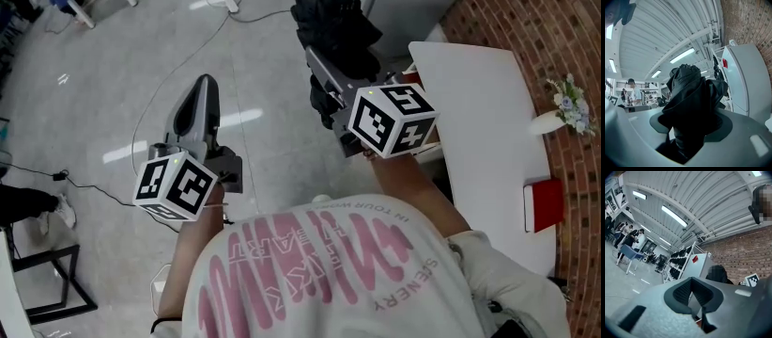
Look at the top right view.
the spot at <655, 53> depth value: 68.5 in
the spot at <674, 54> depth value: 83.8 in
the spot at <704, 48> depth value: 68.8 in
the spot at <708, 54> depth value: 81.3 in
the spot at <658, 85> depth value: 155.7 in
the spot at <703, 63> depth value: 127.8 in
